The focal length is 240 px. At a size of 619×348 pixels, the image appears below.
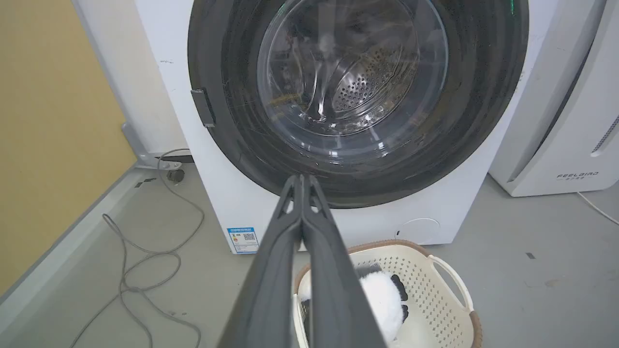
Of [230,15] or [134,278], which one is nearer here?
[230,15]

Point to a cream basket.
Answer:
(450, 275)

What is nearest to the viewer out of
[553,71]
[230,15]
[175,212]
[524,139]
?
[230,15]

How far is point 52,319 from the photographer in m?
0.567

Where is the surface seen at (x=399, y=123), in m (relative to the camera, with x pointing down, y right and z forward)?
(-0.086, 0.177, 0.450)

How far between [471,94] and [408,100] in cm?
10.2

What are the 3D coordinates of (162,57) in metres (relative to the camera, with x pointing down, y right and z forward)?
(-0.170, -0.221, 0.355)

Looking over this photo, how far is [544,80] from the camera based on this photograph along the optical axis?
0.604m

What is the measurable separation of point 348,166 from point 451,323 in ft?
1.144

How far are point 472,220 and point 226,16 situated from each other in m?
0.837

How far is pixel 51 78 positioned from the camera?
0.656 m

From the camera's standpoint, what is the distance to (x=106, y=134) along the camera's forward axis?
2.799ft

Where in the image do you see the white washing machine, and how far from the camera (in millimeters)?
(222, 202), 537 millimeters

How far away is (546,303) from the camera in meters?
0.510

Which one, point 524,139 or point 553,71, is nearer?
point 553,71

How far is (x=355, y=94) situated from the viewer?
1.429ft

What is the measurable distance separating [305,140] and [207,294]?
1.573 feet

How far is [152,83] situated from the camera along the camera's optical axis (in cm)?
87.7

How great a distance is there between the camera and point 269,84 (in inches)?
15.82
